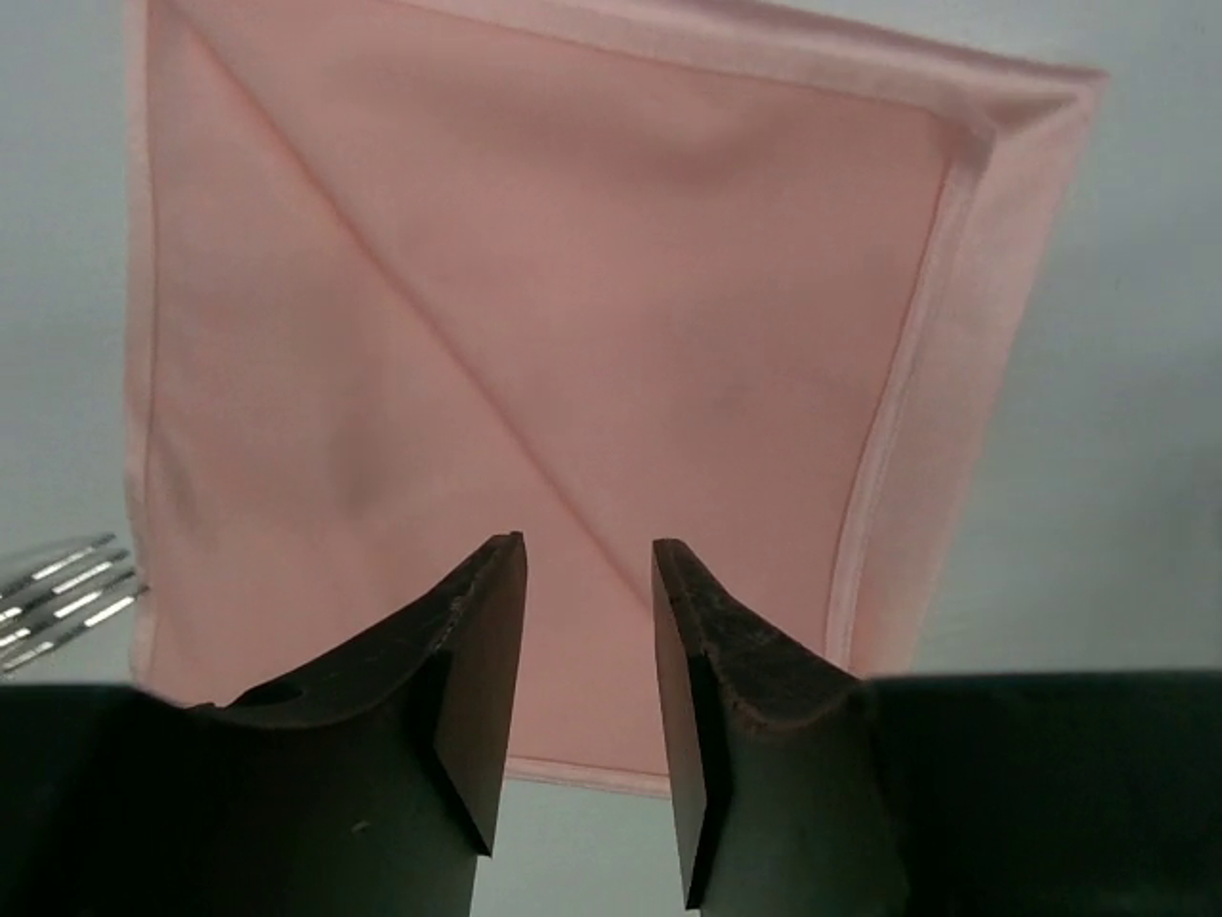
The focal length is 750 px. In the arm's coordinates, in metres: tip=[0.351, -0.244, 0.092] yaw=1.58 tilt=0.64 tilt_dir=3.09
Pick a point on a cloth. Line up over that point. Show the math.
Cloth: at (600, 277)
Spot straight below the gripper: (586, 458)
Offset right in the picture ≈ 0.004 m
Offset up in the picture ≈ 0.053 m
Picture right, in the arm's axes = (cos(yaw), sin(yaw)) = (cos(1.58), sin(1.58)) = (-0.009, 1.000)
Picture up, in the arm's axes = (-sin(yaw), cos(yaw)) = (-1.000, -0.009)
Move = offset right × picture right + offset up × picture up = 0.004 × (-0.009, 1.000) + 0.053 × (-1.000, -0.009) = (-0.053, 0.004) m
Goal = tip + move = (0.351, -0.244) + (-0.053, 0.004) = (0.298, -0.240) m
Distance to move = √((-0.053)² + 0.004²) = 0.053 m
Lined up before moving (within 0.02 m)? 0.053 ≥ 0.02, so no
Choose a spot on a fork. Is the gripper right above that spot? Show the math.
Fork: at (65, 587)
Spot straight below the gripper: (586, 458)
Offset right in the picture ≈ -0.163 m
Offset up in the picture ≈ -0.038 m
Picture right, in the arm's axes = (cos(yaw), sin(yaw)) = (cos(1.58), sin(1.58)) = (-0.009, 1.000)
Picture up, in the arm's axes = (-sin(yaw), cos(yaw)) = (-1.000, -0.009)
Move = offset right × picture right + offset up × picture up = -0.163 × (-0.009, 1.000) + (-0.038) × (-1.000, -0.009) = (0.039, -0.163) m
Goal = tip + move = (0.351, -0.244) + (0.039, -0.163) = (0.390, -0.407) m
Distance to move = √(0.039² + (-0.163)²) = 0.168 m
Lined up (within 0.02 m)? 0.168 ≥ 0.02, so no
